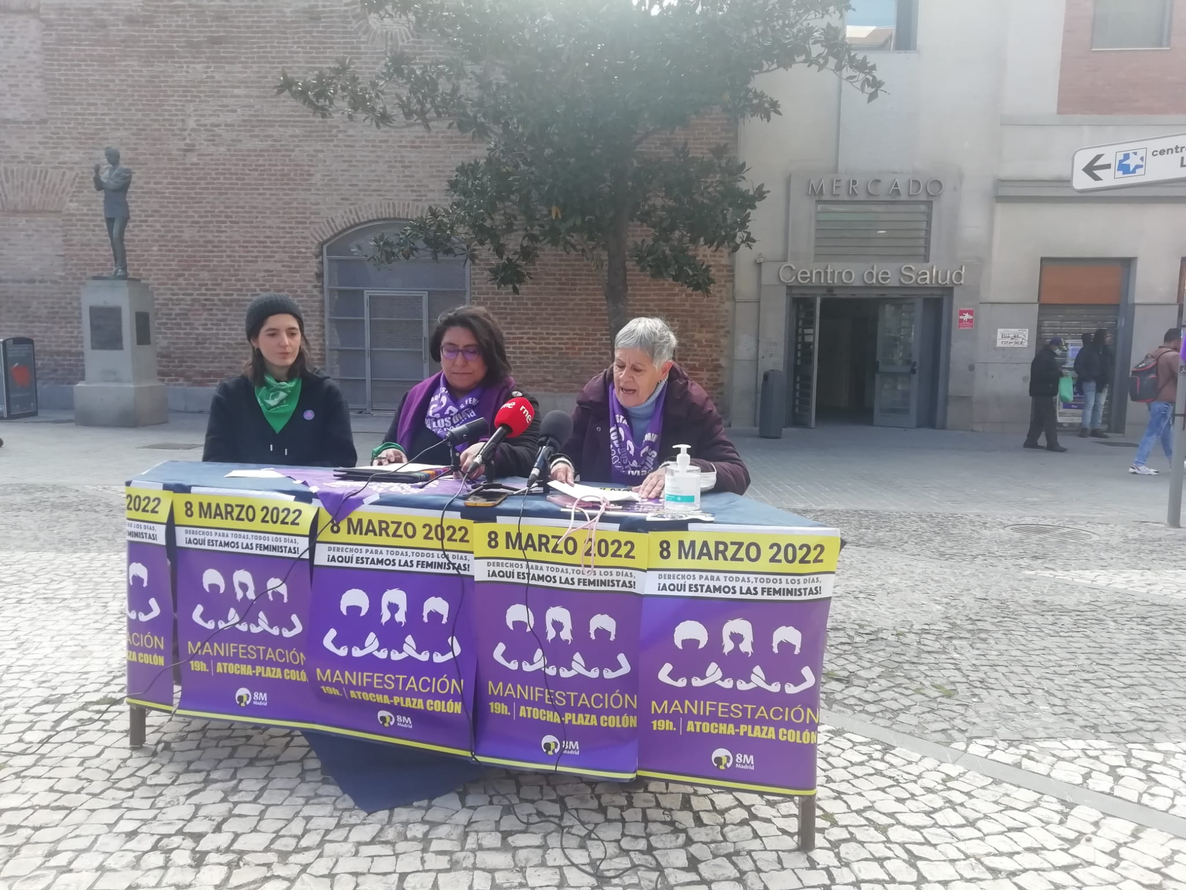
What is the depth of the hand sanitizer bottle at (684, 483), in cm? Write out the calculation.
Edges: (685, 444), (680, 514)
Physical size parallel to the image plane ≈ 24.5 cm
Size in the image = √((685 - 680)² + (514 - 444)²) = 70 px
Focal length ≈ 840 px
Depth = focal length × physical size / size in the image = 840 × 24.5 / 70 = 294.0 cm
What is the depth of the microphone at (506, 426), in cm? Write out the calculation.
Edges: (464, 474), (534, 411)
Physical size parallel to the image plane ≈ 39.1 cm
Size in the image = √((534 - 464)² + (474 - 411)²) = 94 px
Depth = focal length × physical size / size in the image = 840 × 39.1 / 94 = 349.4 cm
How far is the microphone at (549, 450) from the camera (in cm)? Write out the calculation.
Edges: (556, 410), (539, 485)
Physical size parallel to the image plane ≈ 30.8 cm
Size in the image = √((556 - 539)² + (485 - 410)²) = 77 px
Depth = focal length × physical size / size in the image = 840 × 30.8 / 77 = 336.0 cm
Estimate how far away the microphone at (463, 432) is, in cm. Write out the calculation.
Edges: (444, 440), (488, 425)
Physical size parallel to the image plane ≈ 18.1 cm
Size in the image = √((488 - 444)² + (440 - 425)²) = 46 px
Depth = focal length × physical size / size in the image = 840 × 18.1 / 46 = 330.5 cm
